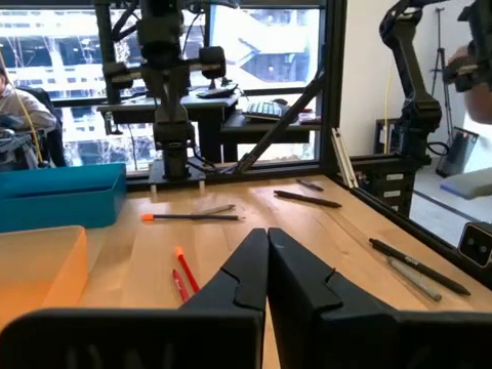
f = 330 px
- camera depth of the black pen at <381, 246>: 46.6 cm
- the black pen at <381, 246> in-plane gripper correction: right 19.2 cm and down 18.1 cm
